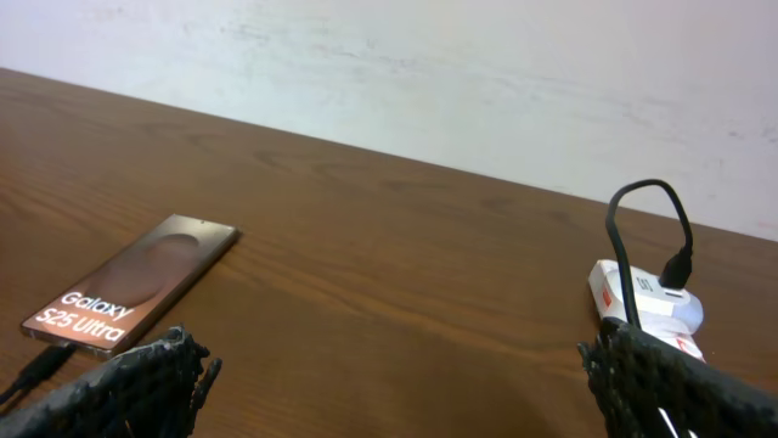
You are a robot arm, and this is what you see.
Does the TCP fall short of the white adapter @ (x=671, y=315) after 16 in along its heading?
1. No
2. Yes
1. No
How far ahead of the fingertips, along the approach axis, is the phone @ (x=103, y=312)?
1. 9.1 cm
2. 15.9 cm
2. 15.9 cm
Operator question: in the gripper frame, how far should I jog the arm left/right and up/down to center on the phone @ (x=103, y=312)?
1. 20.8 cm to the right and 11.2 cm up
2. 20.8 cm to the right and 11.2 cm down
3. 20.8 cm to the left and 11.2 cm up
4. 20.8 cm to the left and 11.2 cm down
4. 20.8 cm to the left and 11.2 cm down
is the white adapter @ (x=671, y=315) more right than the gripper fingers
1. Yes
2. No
1. Yes
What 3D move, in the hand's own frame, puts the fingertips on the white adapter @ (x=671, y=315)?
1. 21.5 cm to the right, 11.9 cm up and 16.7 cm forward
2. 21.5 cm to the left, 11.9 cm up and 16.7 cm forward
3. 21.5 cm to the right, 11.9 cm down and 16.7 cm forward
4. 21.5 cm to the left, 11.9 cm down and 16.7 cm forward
3. 21.5 cm to the right, 11.9 cm down and 16.7 cm forward
